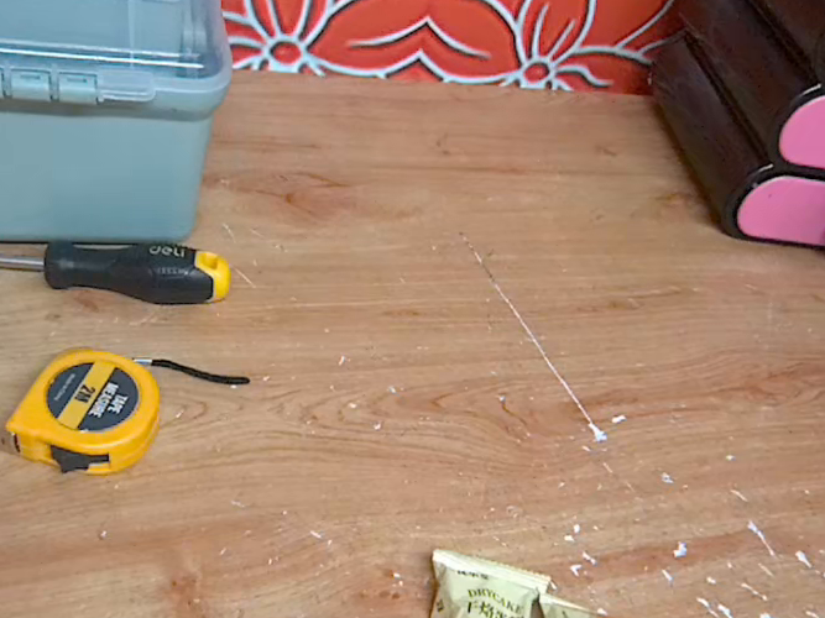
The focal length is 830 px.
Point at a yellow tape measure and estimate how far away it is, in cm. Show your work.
Location: (93, 403)
Endpoints: (116, 471), (132, 359)
Size in the image = √((132 - 116)² + (471 - 359)²) = 113 px
Physical size ≈ 5.5 cm
Distance = focal length · physical size / size in the image = 830 · 5.5 / 113 = 40.4 cm
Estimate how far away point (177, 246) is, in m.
0.487
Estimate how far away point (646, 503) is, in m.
0.445
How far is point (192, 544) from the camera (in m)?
0.372
